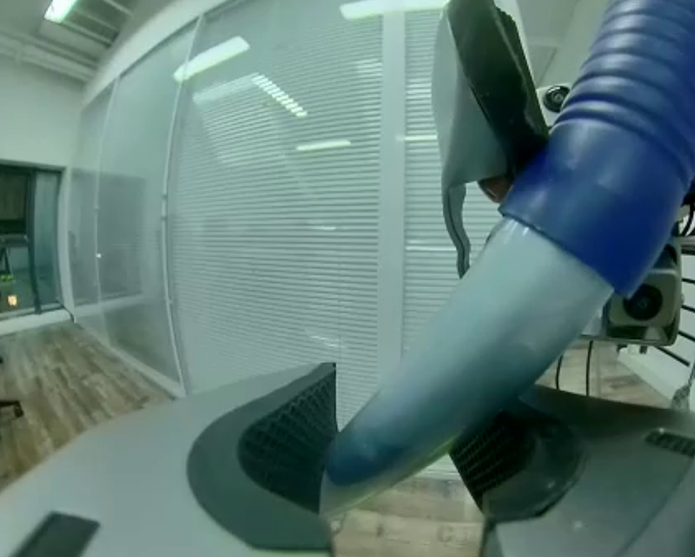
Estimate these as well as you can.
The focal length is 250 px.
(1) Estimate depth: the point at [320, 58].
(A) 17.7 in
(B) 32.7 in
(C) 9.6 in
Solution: (B) 32.7 in
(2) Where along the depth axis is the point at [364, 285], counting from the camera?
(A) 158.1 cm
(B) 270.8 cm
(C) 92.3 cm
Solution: (C) 92.3 cm
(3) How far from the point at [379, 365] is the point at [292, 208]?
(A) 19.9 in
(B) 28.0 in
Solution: (B) 28.0 in
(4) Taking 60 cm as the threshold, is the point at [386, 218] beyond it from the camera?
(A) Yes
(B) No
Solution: (A) Yes
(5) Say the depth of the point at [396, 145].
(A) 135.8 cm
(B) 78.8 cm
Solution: (B) 78.8 cm
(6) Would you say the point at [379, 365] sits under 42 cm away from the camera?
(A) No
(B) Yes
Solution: (A) No
